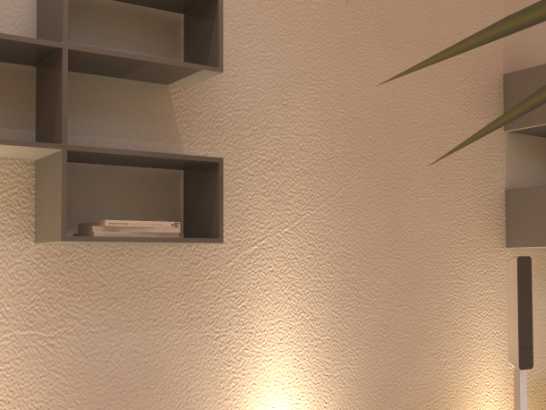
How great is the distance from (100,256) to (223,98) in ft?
2.27

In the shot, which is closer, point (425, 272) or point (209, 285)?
point (209, 285)

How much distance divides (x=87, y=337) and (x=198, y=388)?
419 mm

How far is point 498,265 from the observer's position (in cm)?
346

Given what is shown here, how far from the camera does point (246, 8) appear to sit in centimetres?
286

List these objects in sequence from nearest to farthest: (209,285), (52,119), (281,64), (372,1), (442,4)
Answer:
(52,119), (209,285), (281,64), (372,1), (442,4)

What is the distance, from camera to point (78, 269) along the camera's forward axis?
2.48 meters

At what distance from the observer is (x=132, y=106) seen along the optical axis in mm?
2608

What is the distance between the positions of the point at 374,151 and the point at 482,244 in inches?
27.7

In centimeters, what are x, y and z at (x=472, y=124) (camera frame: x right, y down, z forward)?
(87, -35, 342)

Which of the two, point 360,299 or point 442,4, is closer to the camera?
point 360,299

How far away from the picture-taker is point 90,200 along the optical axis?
2515 millimetres

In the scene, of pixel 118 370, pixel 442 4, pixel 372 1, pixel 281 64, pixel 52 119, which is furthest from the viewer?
pixel 442 4

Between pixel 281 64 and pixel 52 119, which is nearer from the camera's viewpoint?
pixel 52 119

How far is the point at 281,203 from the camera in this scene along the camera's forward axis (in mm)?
2879

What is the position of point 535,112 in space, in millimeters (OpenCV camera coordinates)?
(1141, -404, 3380)

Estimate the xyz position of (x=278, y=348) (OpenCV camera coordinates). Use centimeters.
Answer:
(2, 51, 283)

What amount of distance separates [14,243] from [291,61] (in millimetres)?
1176

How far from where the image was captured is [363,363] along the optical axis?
9.93 ft

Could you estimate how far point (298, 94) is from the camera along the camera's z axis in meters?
2.95

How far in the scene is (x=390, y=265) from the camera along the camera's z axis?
10.3ft

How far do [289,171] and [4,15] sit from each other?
41.9 inches

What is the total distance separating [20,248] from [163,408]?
0.68 m
